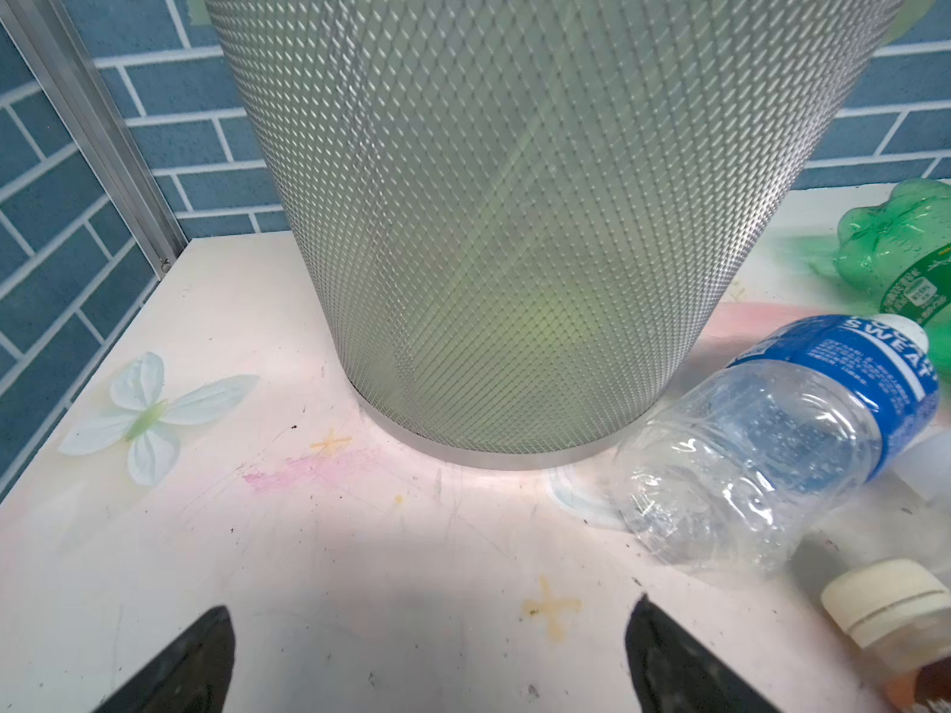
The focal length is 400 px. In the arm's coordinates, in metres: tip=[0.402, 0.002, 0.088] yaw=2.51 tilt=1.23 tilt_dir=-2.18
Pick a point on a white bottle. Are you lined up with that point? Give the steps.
White bottle: pixel (730, 471)
Going straight down, the gripper lands at: (438, 692)
Error right in the picture ≈ 0.106 m
Error up in the picture ≈ 0.048 m
Picture right, in the arm's axes = (cos(yaw), sin(yaw)) = (cos(2.51), sin(2.51)) = (-0.807, 0.590)
Picture up, in the arm's axes = (-sin(yaw), cos(yaw)) = (-0.590, -0.807)
Move = error right * picture right + error up * picture up = 0.106 * (-0.807, 0.590) + 0.048 * (-0.590, -0.807) = (-0.114, 0.024) m
Target = tip + move = (0.402, 0.002) + (-0.114, 0.024) = (0.288, 0.026) m
Length of the move = sqrt((-0.114)^2 + 0.024^2) = 0.116 m
Lined up (within 0.02 m)? 0.116 >= 0.02, so no
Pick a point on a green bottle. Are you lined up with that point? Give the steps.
Green bottle: pixel (896, 265)
Going straight down, the gripper lands at: (438, 692)
Error right in the picture ≈ 0.283 m
Error up in the picture ≈ 0.186 m
Picture right, in the arm's axes = (cos(yaw), sin(yaw)) = (cos(2.51), sin(2.51)) = (-0.807, 0.590)
Picture up, in the arm's axes = (-sin(yaw), cos(yaw)) = (-0.590, -0.807)
Move = error right * picture right + error up * picture up = 0.283 * (-0.807, 0.590) + 0.186 * (-0.590, -0.807) = (-0.338, 0.017) m
Target = tip + move = (0.402, 0.002) + (-0.338, 0.017) = (0.064, 0.019) m
Length of the move = sqrt((-0.338)^2 + 0.017^2) = 0.338 m
Lined up (within 0.02 m)? 0.338 >= 0.02, so no
